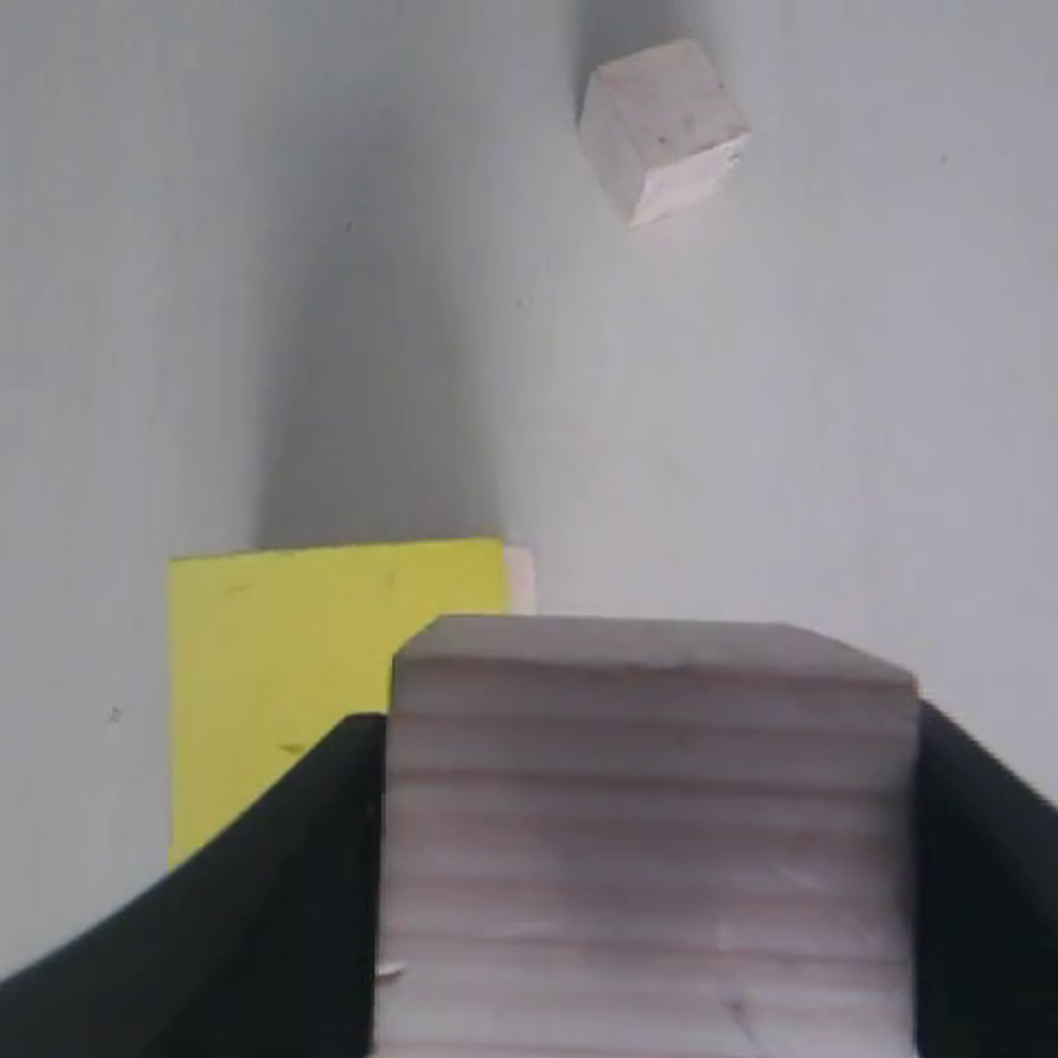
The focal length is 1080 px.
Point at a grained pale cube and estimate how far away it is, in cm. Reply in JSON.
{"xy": [662, 131], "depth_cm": 35.6}
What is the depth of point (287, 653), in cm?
19.9
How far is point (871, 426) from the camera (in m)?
0.385
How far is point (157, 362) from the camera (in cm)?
34.9
